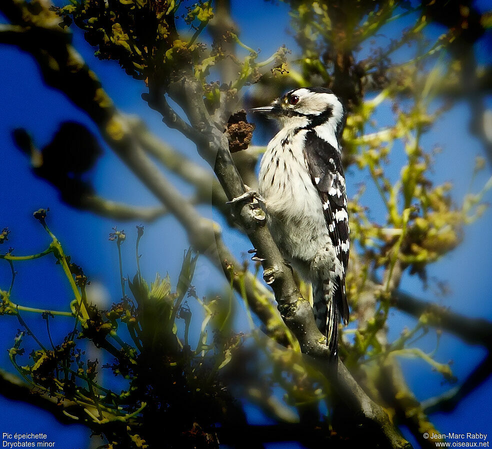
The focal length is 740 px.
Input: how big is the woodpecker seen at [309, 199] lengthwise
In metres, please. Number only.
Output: 0.151
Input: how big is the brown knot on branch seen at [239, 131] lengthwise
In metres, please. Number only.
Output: 0.021
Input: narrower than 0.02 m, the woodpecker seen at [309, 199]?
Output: no
